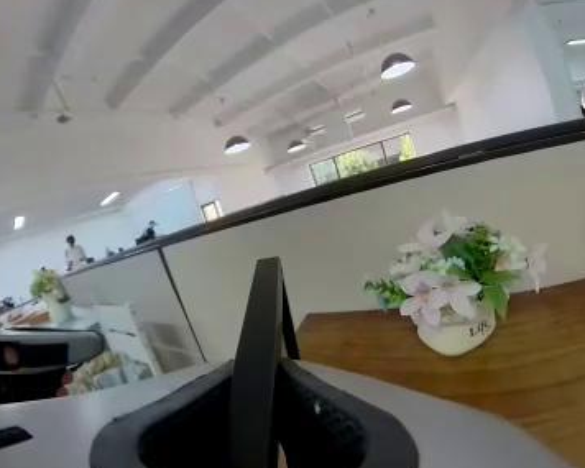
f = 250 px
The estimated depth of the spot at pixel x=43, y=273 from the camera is 94 cm.
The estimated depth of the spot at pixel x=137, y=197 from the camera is 430 cm.
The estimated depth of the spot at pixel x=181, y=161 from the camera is 436 cm.
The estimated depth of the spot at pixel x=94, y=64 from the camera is 219 cm.
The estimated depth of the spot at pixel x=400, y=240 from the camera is 46 cm.
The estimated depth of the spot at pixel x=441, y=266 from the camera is 29 cm.
